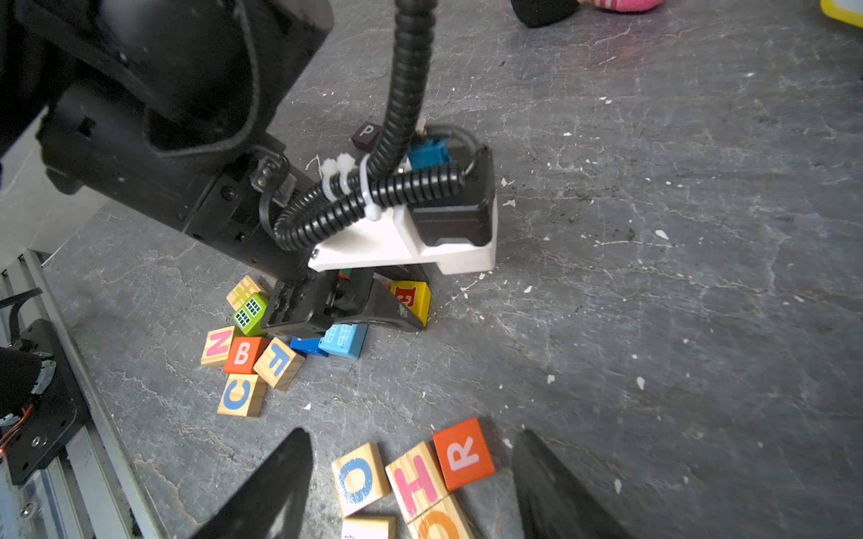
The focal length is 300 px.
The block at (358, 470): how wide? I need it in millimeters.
Close to 32 millimetres.
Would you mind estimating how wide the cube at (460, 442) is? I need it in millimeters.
roughly 30 millimetres
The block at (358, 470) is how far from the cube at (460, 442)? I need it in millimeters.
Looks like 68 millimetres.
